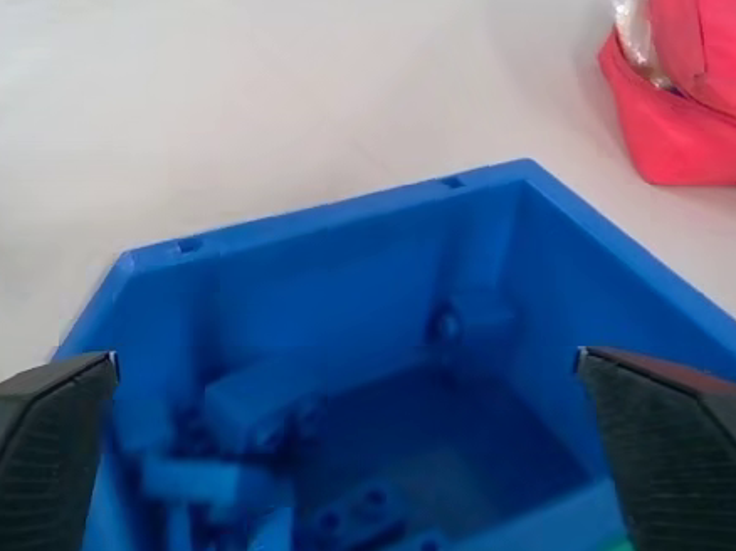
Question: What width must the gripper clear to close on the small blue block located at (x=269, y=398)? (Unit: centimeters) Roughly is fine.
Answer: It's about 4cm across.

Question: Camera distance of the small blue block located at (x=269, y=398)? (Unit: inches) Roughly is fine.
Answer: Approximately 8in.

